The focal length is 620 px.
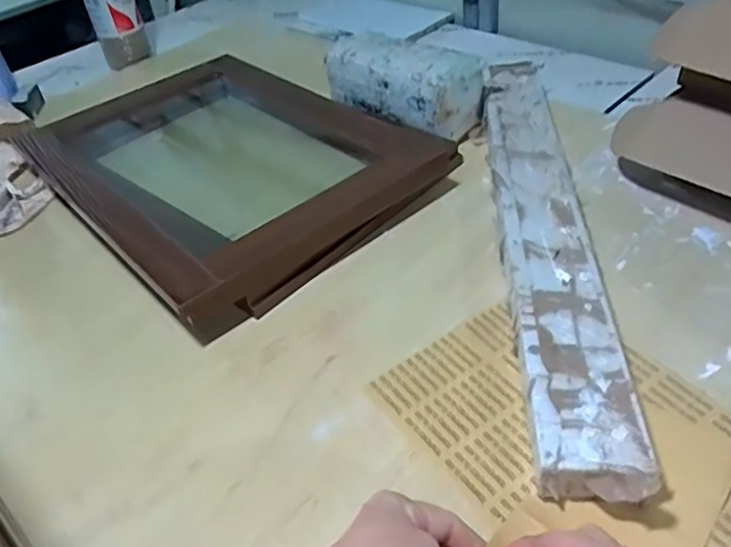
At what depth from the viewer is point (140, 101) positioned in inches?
35.54

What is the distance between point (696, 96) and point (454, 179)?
28.1 centimetres

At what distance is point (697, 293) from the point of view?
594 millimetres

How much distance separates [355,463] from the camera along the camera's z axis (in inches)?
19.21

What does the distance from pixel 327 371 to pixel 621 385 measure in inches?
9.71

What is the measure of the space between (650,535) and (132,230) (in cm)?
54.5

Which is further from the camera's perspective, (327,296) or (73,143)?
(73,143)

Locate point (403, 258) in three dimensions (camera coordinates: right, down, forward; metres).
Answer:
(0.042, -0.017, 0.679)

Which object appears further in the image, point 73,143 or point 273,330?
point 73,143

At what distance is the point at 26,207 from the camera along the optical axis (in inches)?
31.74

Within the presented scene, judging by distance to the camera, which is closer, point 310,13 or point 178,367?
point 178,367

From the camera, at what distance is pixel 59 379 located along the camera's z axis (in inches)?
23.57

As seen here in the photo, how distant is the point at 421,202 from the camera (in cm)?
74.3

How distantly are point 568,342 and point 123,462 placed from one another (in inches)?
14.93

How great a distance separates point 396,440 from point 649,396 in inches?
8.27

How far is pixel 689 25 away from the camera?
662 mm

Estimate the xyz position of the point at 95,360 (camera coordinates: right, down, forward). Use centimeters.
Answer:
(-27.0, 8.7, 62.1)

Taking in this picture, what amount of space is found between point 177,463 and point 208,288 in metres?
0.156

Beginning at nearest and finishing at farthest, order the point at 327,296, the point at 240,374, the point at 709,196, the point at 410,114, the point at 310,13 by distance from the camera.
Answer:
the point at 240,374 < the point at 327,296 < the point at 709,196 < the point at 410,114 < the point at 310,13

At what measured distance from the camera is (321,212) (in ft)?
2.092

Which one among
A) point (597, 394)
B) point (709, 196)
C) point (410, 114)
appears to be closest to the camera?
point (597, 394)

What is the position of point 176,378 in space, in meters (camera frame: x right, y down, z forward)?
(-0.176, 0.097, 0.575)

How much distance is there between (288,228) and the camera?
0.615m
